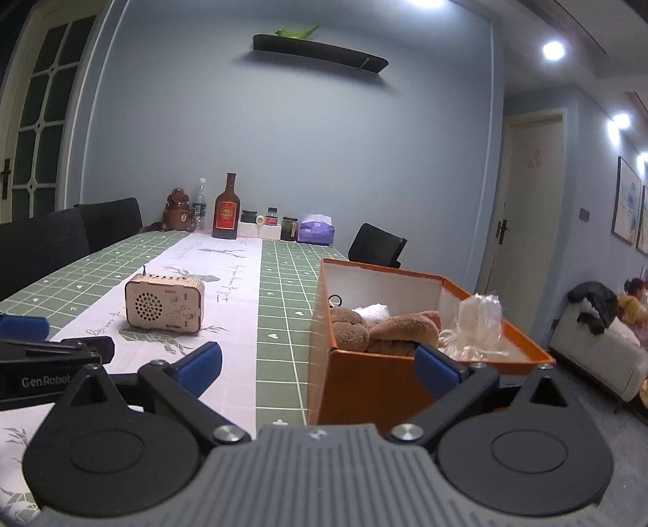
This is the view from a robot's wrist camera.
The distance from the camera to the point at (519, 256) comes out to 230 centimetres.
Relative to the camera, the point at (465, 286) sits at a depth of 158 centimetres.
From the lens, the point at (571, 216) is about 173 centimetres away.
Measured from the camera, the point at (254, 117) is 117 centimetres away.
